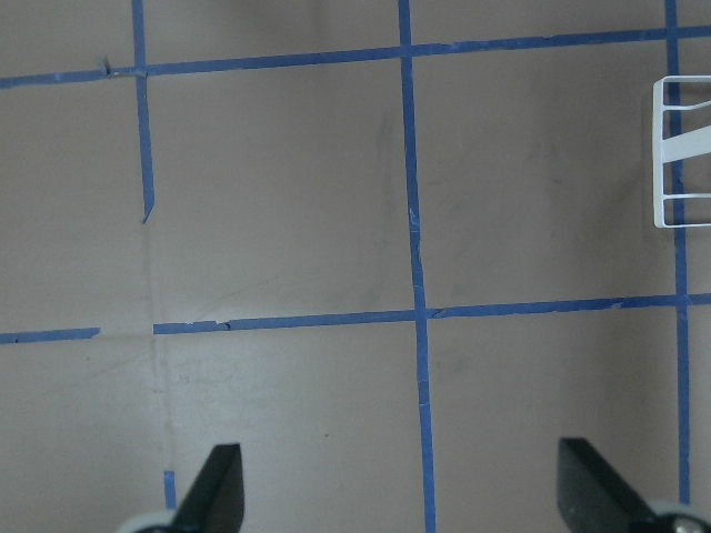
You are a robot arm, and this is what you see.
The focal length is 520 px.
distance pixel (164, 264) and pixel (227, 207)
Answer in m. Digits only.
0.080
Would you say pixel (269, 484) sits under 0.8 metres away from the camera?
Yes.
Compute the depth of pixel (492, 191) in camera coordinates. Answer in m. Digits only.
0.472
Tell me how far into the scene pixel (313, 461) sits, measured from the camera. Answer in m. Digits only.
0.491
